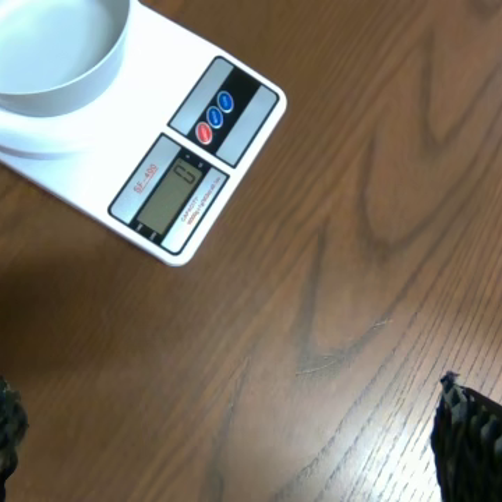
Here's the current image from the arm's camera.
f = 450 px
Question: how much further does the gripper need to advance to be level with the white scale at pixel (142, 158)
Tell me briefly.
Answer: 22.8 centimetres forward.

Question: do i go right to grab the display?
Answer: No

Question: What lateral correction lines the TCP up with the white scale? Answer in a sentence.
Answer: I'd say 6.0 centimetres left.

Question: What forward advance puts the fingertips level with the display? Tell me briefly.
Answer: Close to 22.1 centimetres.

